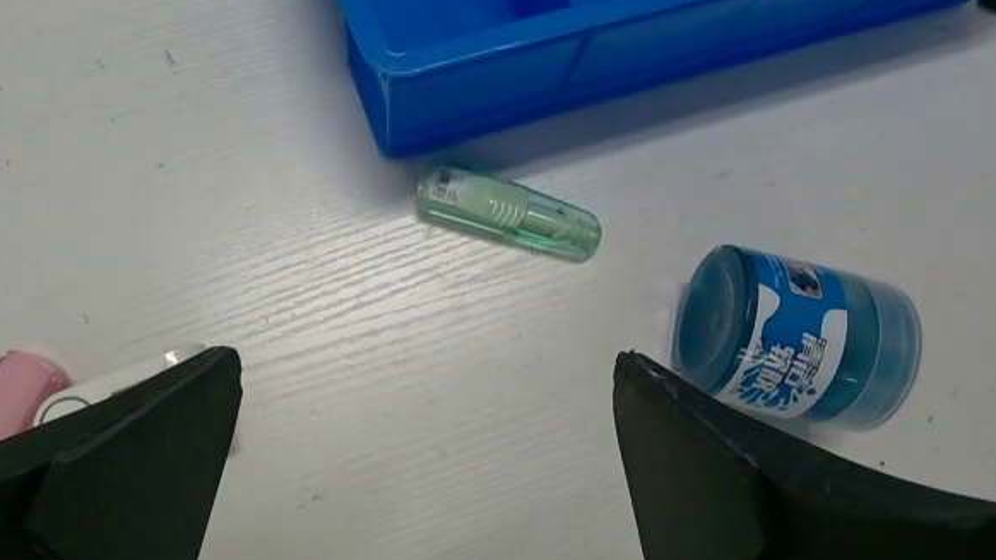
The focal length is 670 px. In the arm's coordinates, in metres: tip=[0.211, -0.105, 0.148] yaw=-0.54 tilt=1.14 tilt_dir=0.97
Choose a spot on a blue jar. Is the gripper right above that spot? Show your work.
Blue jar: pixel (781, 338)
Going straight down, the gripper lands at: (395, 409)
Error right in the image ≈ 0.135 m
Error up in the image ≈ 0.023 m
Image right, in the arm's axes = (cos(yaw), sin(yaw)) = (cos(-0.54), sin(-0.54)) = (0.858, -0.514)
Image up, in the arm's axes = (-sin(yaw), cos(yaw)) = (0.514, 0.858)
Move = error right * image right + error up * image up = 0.135 * (0.858, -0.514) + 0.023 * (0.514, 0.858) = (0.128, -0.050) m
Target = tip + move = (0.211, -0.105) + (0.128, -0.050) = (0.339, -0.155) m
Distance to move = sqrt(0.128^2 + (-0.050)^2) = 0.137 m
Lined up (within 0.02 m)? 0.137 >= 0.02, so no
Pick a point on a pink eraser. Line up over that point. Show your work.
Pink eraser: pixel (21, 381)
Going straight down, the gripper lands at: (395, 409)
Error right in the image ≈ -0.150 m
Error up in the image ≈ 0.008 m
Image right, in the arm's axes = (cos(yaw), sin(yaw)) = (cos(-0.54), sin(-0.54)) = (0.858, -0.514)
Image up, in the arm's axes = (-sin(yaw), cos(yaw)) = (0.514, 0.858)
Move = error right * image right + error up * image up = -0.150 * (0.858, -0.514) + 0.008 * (0.514, 0.858) = (-0.125, 0.084) m
Target = tip + move = (0.211, -0.105) + (-0.125, 0.084) = (0.086, -0.021) m
Distance to move = sqrt((-0.125)^2 + 0.084^2) = 0.151 m
Already lined up (within 0.02 m)? 0.151 >= 0.02, so no
